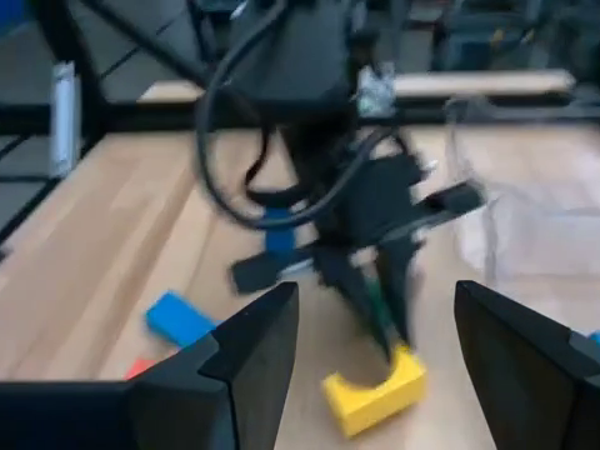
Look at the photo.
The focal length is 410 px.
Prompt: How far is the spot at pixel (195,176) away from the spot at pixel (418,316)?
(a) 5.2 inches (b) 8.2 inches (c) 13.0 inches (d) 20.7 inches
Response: (c) 13.0 inches

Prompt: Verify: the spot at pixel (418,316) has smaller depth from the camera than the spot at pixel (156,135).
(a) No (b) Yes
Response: (b) Yes

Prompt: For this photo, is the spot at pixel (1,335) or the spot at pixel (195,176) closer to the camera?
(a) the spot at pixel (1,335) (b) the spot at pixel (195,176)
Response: (a) the spot at pixel (1,335)

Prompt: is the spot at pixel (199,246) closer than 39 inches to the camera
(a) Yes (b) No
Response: (a) Yes

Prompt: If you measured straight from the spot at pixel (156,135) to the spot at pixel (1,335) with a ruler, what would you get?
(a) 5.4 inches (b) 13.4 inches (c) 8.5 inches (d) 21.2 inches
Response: (b) 13.4 inches

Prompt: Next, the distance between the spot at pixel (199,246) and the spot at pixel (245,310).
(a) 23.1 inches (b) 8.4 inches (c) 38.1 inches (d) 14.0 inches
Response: (d) 14.0 inches

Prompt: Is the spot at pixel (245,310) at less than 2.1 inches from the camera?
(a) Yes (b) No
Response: (b) No

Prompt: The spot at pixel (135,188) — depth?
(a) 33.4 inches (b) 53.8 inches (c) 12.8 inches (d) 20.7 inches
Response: (d) 20.7 inches

